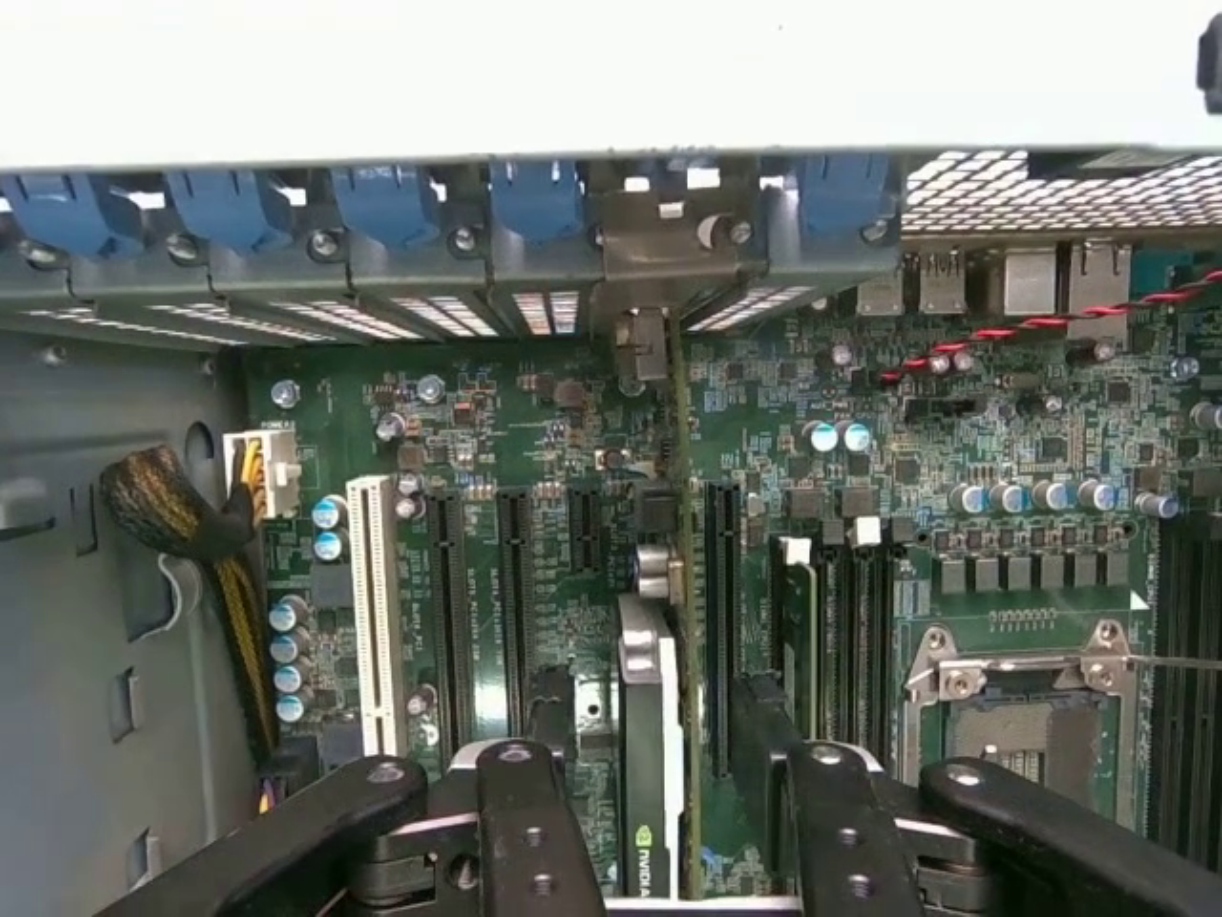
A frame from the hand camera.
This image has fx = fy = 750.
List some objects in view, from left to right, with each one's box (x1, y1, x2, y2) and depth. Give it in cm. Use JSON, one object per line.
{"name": "blue plastic latch", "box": [0, 174, 143, 258], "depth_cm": 9.6}
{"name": "blue plastic latch", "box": [166, 170, 292, 254], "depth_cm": 9.7}
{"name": "white power connector", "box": [223, 430, 302, 518], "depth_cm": 20.4}
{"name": "silver cylindrical capacitor", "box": [269, 627, 311, 665], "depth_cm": 21.7}
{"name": "silver cylindrical capacitor", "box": [269, 594, 309, 632], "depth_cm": 21.7}
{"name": "silver cylindrical capacitor", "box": [273, 657, 313, 693], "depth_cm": 21.8}
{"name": "silver cylindrical capacitor", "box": [311, 495, 348, 531], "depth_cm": 21.4}
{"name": "blue plastic latch", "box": [330, 164, 439, 248], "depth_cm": 9.7}
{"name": "white expansion slot", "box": [346, 476, 407, 755], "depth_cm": 21.2}
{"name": "black expansion slot", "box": [426, 491, 474, 768], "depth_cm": 21.9}
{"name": "blue plastic latch", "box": [491, 160, 584, 243], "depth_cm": 9.9}
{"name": "black expansion slot", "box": [496, 487, 537, 736], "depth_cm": 21.9}
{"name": "black expansion slot", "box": [705, 481, 743, 778], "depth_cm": 21.9}
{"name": "blue plastic latch", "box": [796, 153, 897, 235], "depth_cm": 10.0}
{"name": "silver cylindrical capacitor", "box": [947, 483, 987, 514], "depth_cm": 22.4}
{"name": "silver cylindrical capacitor", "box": [989, 481, 1023, 514], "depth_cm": 22.4}
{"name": "silver cylindrical capacitor", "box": [1031, 481, 1069, 512], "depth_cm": 22.5}
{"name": "silver cylindrical capacitor", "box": [1077, 480, 1117, 512], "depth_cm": 22.4}
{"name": "silver cylindrical capacitor", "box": [1134, 491, 1180, 520], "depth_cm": 22.9}
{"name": "silver cylindrical capacitor", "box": [1190, 401, 1222, 432], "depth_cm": 23.0}

